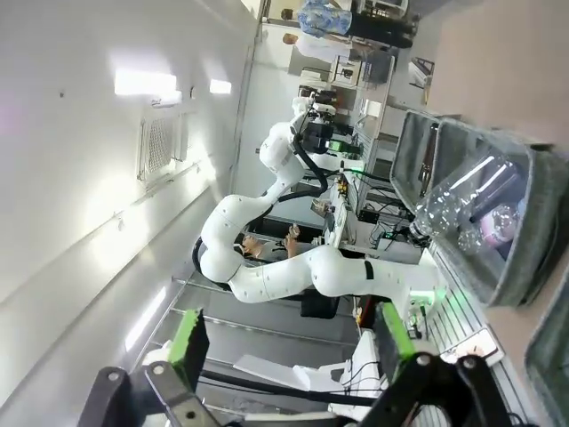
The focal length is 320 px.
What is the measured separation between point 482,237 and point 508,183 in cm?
10.9

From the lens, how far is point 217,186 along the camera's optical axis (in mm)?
4735

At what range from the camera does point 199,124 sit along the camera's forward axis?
3635mm

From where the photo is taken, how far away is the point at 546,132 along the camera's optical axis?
35.3 cm

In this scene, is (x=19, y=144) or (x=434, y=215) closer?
(x=434, y=215)

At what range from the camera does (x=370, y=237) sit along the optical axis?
2389 millimetres

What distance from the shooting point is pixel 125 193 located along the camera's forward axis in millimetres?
2432

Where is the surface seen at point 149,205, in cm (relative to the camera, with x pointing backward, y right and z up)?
(-287.0, -128.4, 13.6)

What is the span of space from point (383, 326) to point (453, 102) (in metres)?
0.77

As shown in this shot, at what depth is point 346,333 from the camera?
142.92 inches

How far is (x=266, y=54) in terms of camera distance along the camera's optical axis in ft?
15.94

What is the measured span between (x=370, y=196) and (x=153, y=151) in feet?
6.43

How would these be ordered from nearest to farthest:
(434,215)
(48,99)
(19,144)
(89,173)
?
(434,215)
(19,144)
(48,99)
(89,173)

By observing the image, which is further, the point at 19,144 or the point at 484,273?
the point at 19,144

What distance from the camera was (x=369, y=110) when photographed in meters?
2.11

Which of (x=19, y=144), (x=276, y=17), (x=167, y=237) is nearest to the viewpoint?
(x=19, y=144)

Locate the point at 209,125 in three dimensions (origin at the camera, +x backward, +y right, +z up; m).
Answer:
(-3.951, -0.972, 1.221)

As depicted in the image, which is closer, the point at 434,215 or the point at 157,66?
the point at 434,215

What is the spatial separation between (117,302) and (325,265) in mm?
2441

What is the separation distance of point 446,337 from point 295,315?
3.15m

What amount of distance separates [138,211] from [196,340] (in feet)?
9.41

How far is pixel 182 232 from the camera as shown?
3823 millimetres

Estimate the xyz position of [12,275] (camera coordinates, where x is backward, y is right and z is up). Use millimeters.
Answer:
(-1326, -1549, -313)
